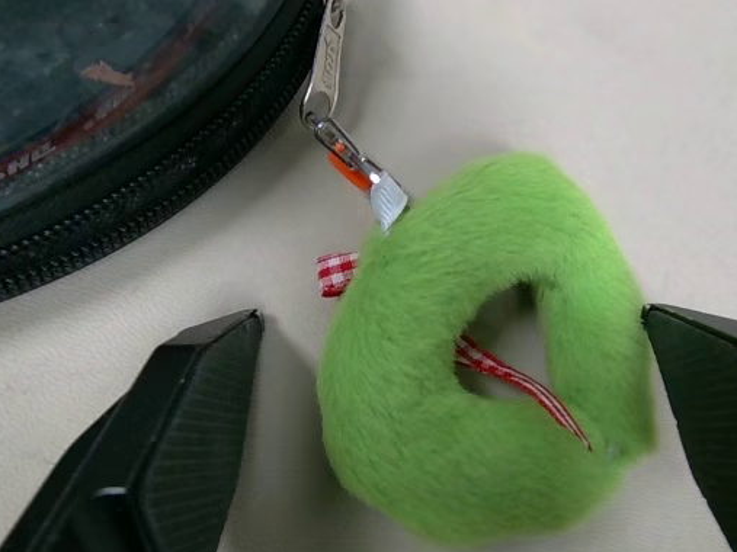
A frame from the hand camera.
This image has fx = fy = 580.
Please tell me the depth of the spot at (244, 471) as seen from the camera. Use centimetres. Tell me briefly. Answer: The spot at (244, 471) sits 9.3 centimetres from the camera.
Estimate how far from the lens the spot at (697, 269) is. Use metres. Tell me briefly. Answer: From where the picture was taken, the spot at (697, 269) is about 0.120 metres away.
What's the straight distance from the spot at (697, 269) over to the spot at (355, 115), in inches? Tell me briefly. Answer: Measured point to point, the spot at (697, 269) and the spot at (355, 115) are 3.2 inches apart.
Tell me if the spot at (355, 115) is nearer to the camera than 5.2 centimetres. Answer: No
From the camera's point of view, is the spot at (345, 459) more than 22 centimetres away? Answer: No
